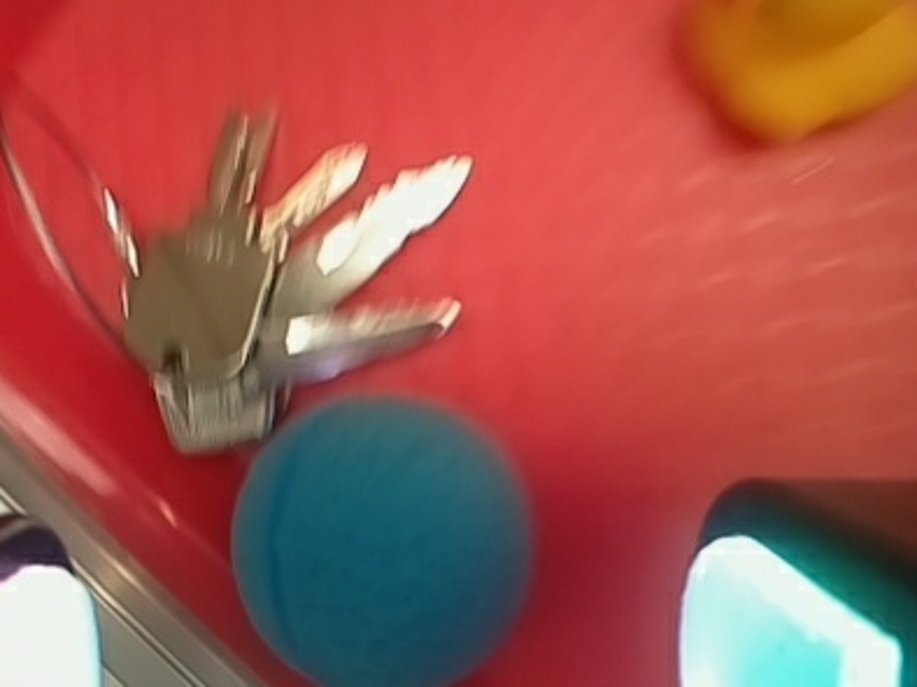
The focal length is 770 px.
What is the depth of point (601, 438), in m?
0.123
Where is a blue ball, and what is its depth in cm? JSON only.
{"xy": [382, 550], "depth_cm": 9.4}
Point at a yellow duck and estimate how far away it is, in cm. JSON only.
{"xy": [813, 17], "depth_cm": 10.3}
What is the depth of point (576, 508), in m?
0.122
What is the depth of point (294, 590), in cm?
9.5
